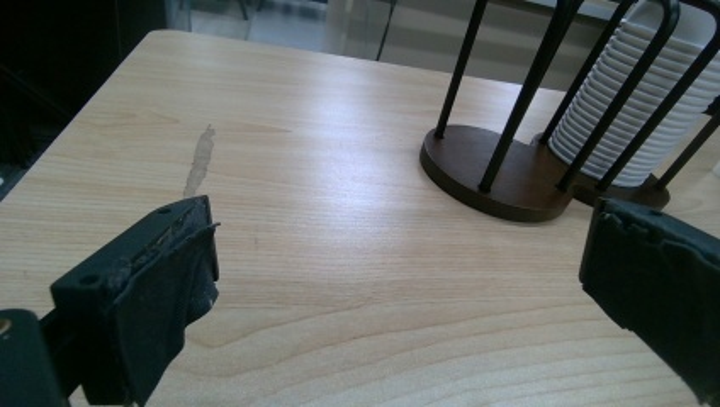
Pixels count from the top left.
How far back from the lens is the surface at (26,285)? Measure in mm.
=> 130 millimetres
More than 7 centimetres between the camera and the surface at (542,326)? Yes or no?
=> Yes
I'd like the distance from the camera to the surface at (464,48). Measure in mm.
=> 237 millimetres
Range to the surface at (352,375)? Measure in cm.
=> 13.0 centimetres
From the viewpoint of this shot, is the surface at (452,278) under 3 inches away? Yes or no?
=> No
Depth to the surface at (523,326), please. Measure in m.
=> 0.163 metres
